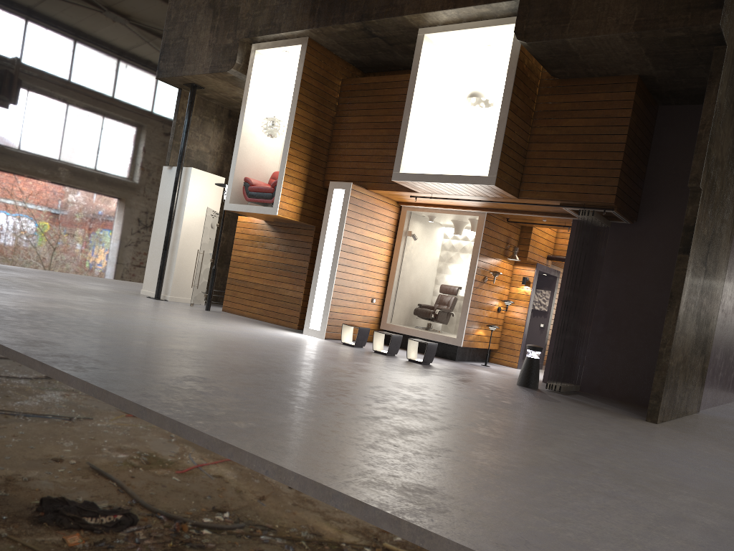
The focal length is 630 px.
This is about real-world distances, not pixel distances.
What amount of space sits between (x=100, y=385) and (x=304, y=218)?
8598 millimetres

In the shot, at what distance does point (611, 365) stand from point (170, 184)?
10.8 meters

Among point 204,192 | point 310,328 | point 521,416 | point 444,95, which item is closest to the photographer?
point 521,416

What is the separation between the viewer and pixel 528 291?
536 inches

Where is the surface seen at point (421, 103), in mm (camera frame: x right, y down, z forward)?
(960, -3609, 11264)

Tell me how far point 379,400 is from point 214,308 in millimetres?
9624

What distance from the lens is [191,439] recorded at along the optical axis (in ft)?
13.6

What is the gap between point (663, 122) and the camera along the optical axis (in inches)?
425

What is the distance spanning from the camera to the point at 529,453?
522 cm

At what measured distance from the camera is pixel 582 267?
34.1 feet

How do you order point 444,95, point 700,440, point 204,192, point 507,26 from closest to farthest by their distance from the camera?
point 700,440 < point 507,26 < point 444,95 < point 204,192

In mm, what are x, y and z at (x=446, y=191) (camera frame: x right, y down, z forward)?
(1424, -2054, 11313)

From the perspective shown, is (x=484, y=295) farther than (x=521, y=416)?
Yes

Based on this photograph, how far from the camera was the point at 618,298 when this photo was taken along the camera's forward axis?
11.0 m

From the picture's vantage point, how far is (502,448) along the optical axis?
5256 mm

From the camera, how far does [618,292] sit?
36.0 ft

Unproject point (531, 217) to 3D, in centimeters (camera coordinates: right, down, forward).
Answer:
(321, -176, 1238)

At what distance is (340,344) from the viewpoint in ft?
38.9

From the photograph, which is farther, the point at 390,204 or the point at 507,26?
the point at 390,204

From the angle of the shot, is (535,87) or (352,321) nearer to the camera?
(535,87)

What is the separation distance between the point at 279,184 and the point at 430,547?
10.3m

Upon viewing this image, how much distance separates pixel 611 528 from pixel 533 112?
28.0 ft

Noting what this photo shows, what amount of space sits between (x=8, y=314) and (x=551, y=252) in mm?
11192
